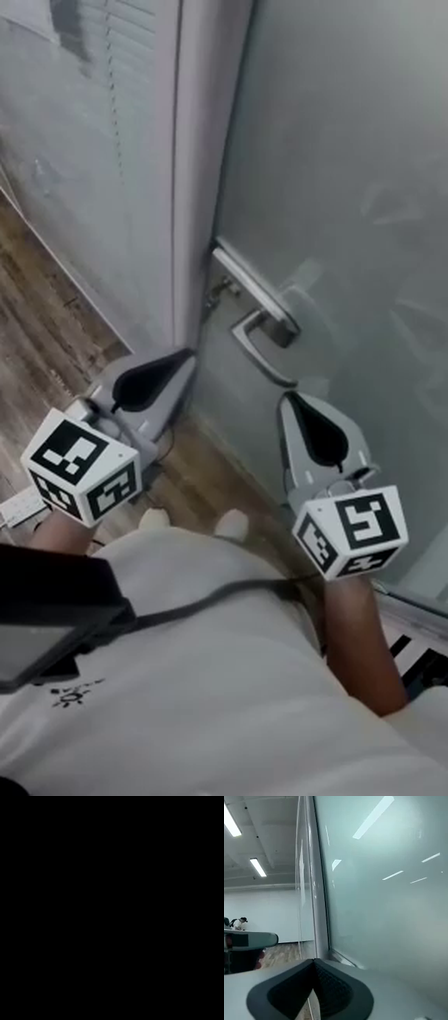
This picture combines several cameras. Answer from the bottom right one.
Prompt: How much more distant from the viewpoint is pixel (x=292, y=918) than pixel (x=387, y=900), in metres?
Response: approx. 4.02 m

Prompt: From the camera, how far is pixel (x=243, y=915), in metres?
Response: approx. 3.31 m

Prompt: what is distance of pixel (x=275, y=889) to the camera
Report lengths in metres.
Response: approx. 4.02 m

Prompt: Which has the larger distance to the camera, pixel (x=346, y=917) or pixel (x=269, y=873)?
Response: pixel (x=269, y=873)

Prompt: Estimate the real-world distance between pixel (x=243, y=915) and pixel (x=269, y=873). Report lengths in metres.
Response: approx. 2.24 m

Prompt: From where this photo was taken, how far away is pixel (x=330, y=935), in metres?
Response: approx. 0.29 m

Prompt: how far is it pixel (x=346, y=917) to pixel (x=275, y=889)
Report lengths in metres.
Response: approx. 4.73 m

